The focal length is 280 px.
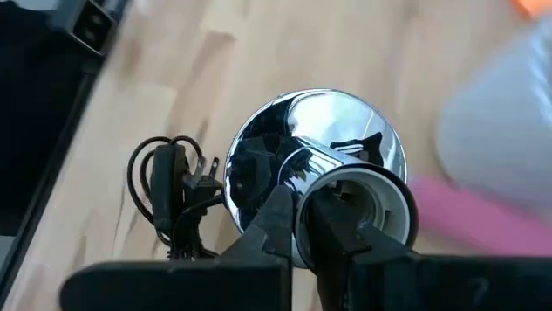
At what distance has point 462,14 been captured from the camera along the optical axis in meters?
0.273

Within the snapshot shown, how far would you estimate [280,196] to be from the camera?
0.092 meters

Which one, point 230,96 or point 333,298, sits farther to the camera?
point 230,96

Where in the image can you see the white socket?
[362,203]

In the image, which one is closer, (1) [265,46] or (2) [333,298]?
(2) [333,298]

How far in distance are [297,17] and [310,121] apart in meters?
0.203

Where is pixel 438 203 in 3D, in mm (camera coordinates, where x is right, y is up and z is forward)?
(138, -41, 240)

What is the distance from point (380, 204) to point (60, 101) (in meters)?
0.372

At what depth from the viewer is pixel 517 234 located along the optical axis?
0.226m

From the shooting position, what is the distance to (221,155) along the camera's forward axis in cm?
27.8

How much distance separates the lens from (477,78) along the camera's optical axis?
0.258m

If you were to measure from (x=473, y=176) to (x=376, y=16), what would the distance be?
0.179 m

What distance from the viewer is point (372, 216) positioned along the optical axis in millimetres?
113

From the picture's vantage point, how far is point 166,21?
12.82 inches

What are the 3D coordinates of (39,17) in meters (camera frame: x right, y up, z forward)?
(-0.308, 0.179, 0.364)

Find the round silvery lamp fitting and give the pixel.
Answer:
[314,164]

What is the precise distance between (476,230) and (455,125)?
0.091 m

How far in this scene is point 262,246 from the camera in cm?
6.2

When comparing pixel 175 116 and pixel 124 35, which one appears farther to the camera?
pixel 124 35
